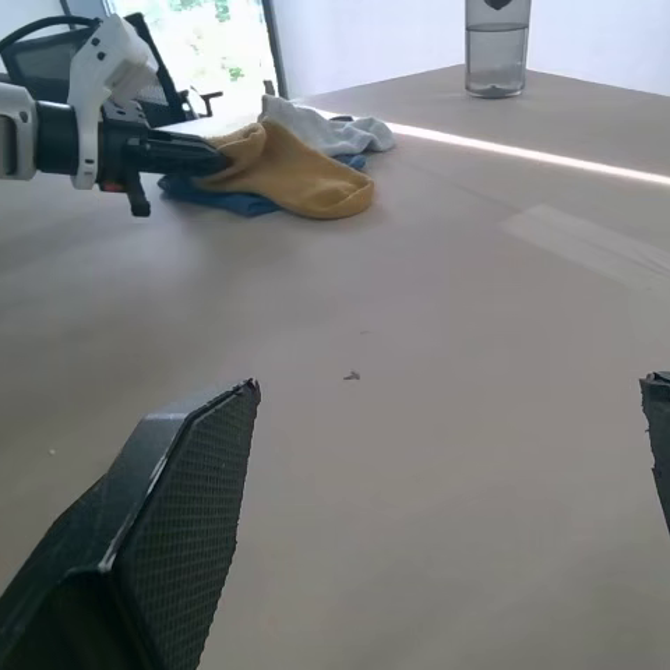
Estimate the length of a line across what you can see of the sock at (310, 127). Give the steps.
Real size ~ 14.1 cm
Opposite edges: (260, 117), (394, 145)
Size in the image = sqrt((394 - 260)**2 + (145 - 117)**2) = 137 px
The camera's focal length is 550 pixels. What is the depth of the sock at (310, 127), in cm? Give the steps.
Distance = focal length * real size / size in the image = 550 * 14.1 / 137 = 56.6 cm
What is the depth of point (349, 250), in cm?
39.6
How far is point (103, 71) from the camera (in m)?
0.391
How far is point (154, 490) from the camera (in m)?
0.063
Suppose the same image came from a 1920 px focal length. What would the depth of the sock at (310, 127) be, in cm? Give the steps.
Distance = focal length * real size / size in the image = 1920 * 14.1 / 137 = 197.6 cm
